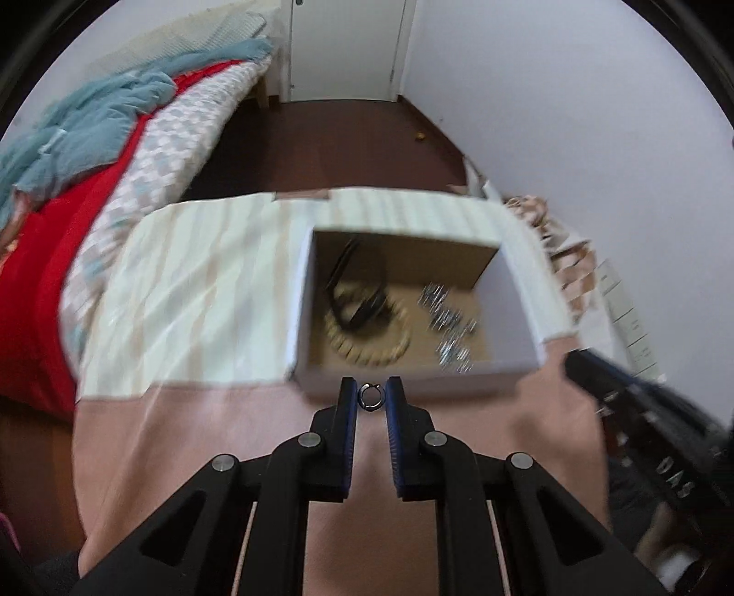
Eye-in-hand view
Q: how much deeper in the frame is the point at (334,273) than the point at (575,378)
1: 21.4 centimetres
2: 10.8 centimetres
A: 2: 10.8 centimetres
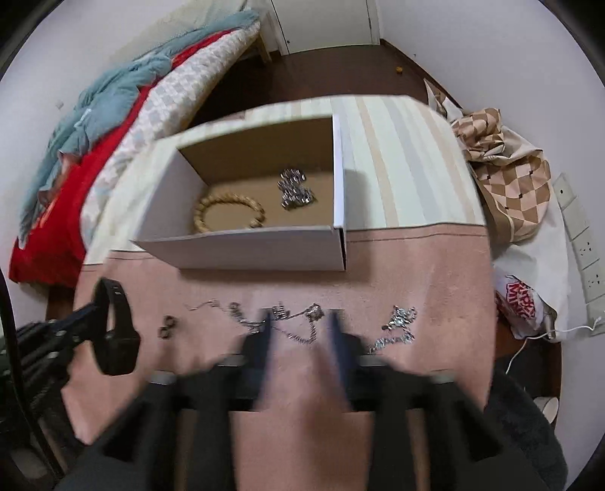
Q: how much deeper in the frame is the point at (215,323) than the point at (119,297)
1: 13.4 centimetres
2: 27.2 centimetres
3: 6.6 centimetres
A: 3: 6.6 centimetres
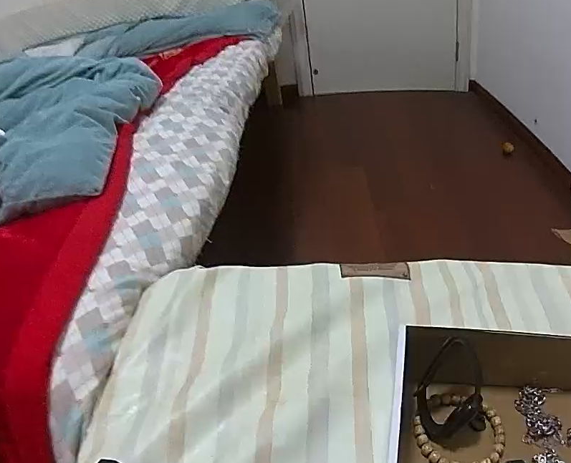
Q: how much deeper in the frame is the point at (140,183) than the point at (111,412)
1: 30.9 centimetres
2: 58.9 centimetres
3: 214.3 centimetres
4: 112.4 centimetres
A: 1: 30.9 centimetres
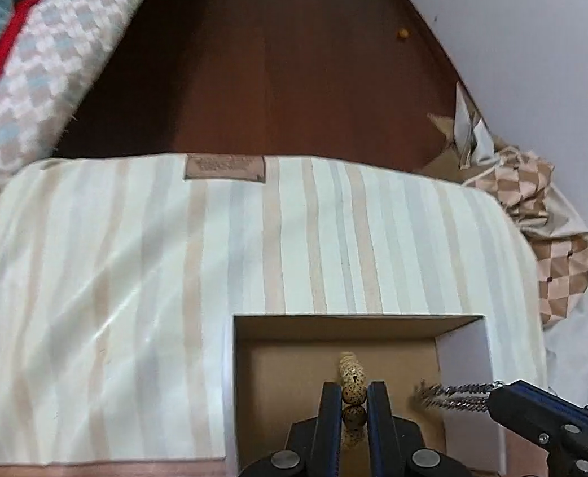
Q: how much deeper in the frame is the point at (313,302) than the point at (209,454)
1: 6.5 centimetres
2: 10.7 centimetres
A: 1: 6.5 centimetres
